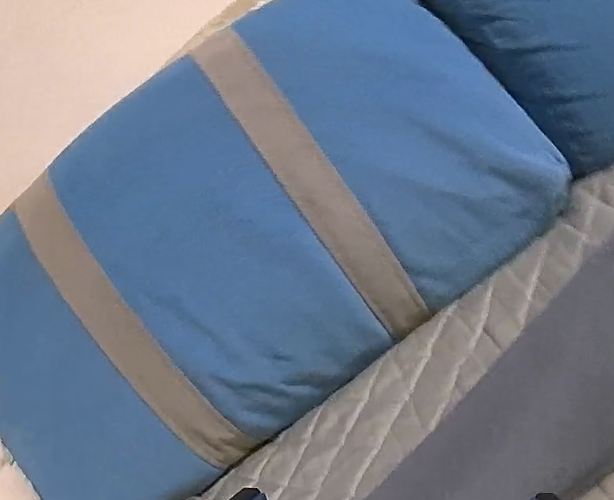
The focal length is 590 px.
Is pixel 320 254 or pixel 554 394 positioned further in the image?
pixel 320 254

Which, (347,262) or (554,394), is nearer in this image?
(554,394)

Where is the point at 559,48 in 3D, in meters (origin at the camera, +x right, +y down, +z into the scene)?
(0.220, -0.193, 0.482)

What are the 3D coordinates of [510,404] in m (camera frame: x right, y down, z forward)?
(0.129, 0.097, 0.349)

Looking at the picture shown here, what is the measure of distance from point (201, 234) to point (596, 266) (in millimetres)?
325

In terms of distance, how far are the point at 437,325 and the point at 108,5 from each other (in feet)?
2.339

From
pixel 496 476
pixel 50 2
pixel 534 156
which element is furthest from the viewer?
pixel 50 2

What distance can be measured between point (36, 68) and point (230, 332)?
0.645m

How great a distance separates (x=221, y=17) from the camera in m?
0.688

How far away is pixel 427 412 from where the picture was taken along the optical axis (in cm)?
42.8

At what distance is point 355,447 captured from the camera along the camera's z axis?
0.458 meters

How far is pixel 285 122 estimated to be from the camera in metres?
0.513

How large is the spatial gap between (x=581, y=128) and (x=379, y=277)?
23.5cm

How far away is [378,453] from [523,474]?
0.476 feet

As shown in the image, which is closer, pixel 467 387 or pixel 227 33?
pixel 467 387

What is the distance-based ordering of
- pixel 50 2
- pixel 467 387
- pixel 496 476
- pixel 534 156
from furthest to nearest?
pixel 50 2 → pixel 534 156 → pixel 467 387 → pixel 496 476

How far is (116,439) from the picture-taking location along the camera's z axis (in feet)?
1.665

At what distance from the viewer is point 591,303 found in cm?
35.6

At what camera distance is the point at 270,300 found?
508 mm

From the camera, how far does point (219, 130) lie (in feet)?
1.712

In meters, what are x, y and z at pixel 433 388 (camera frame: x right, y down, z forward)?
(0.099, 0.108, 0.442)

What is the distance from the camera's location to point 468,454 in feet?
1.138

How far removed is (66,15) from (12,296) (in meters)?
0.531
